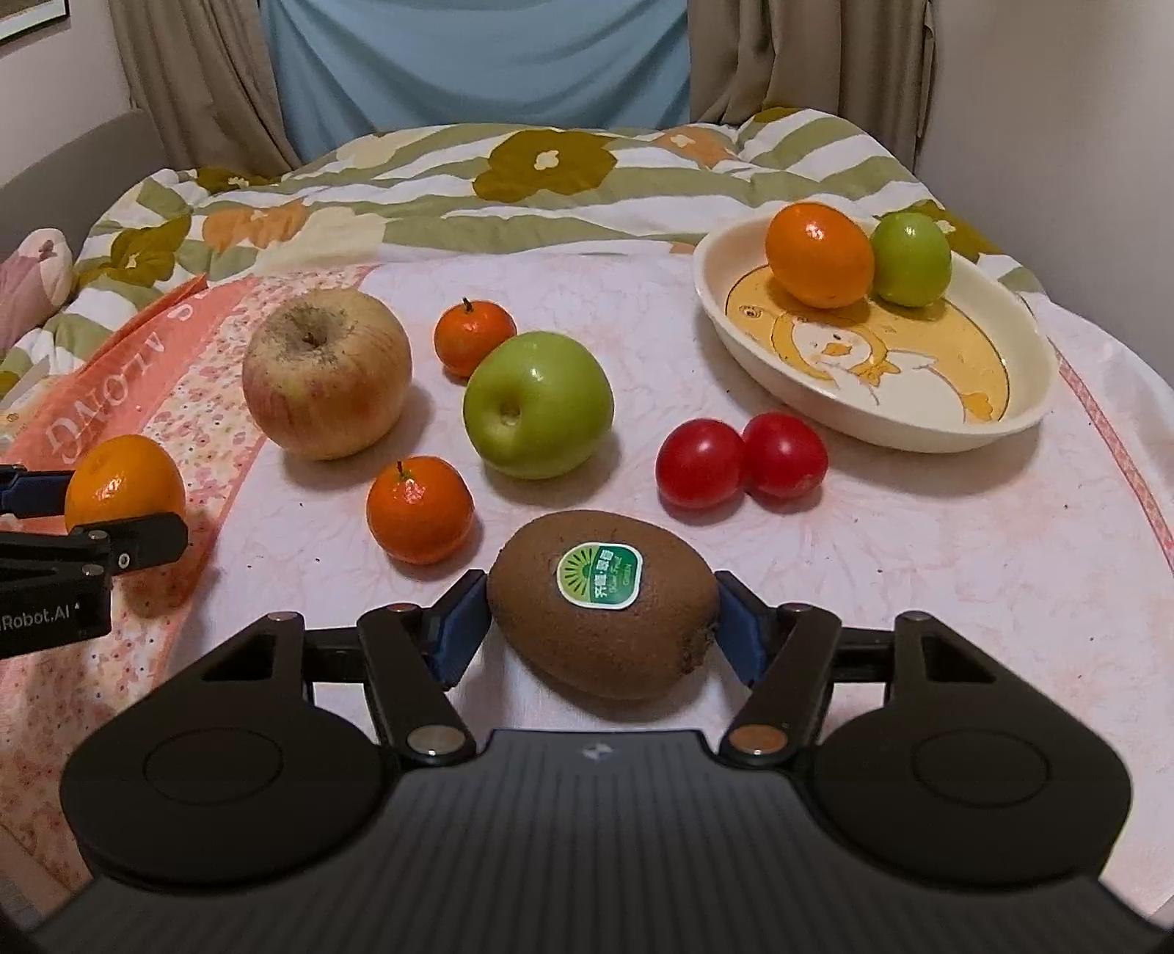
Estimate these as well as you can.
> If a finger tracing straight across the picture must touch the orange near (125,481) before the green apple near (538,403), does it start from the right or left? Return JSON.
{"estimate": "left"}
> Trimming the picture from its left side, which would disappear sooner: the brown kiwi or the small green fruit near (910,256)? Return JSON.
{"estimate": "the brown kiwi"}
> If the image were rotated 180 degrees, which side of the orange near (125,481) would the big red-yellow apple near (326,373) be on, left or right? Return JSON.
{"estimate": "left"}
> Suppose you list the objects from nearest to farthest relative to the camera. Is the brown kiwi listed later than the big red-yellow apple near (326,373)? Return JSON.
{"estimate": "no"}
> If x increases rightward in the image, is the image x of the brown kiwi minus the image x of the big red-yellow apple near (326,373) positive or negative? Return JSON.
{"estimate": "positive"}
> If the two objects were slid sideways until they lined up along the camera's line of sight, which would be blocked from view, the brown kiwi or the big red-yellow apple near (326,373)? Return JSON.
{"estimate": "the big red-yellow apple"}
